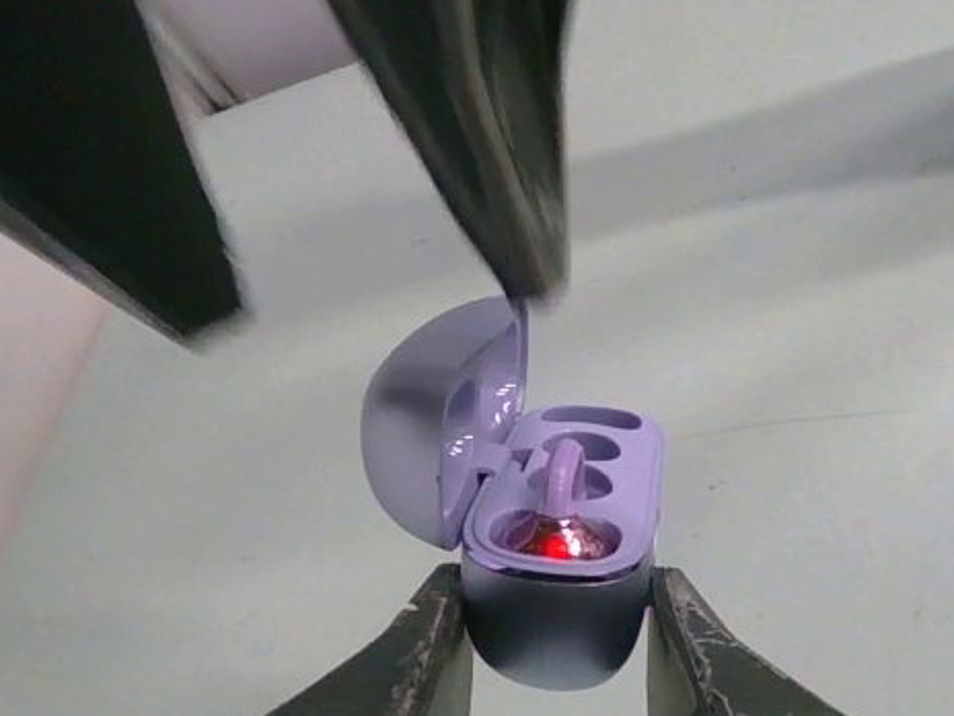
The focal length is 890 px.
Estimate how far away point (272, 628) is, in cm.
47.9
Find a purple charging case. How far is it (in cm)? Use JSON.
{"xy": [453, 445], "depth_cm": 12.0}
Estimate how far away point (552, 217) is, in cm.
10.3
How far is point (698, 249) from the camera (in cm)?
49.1
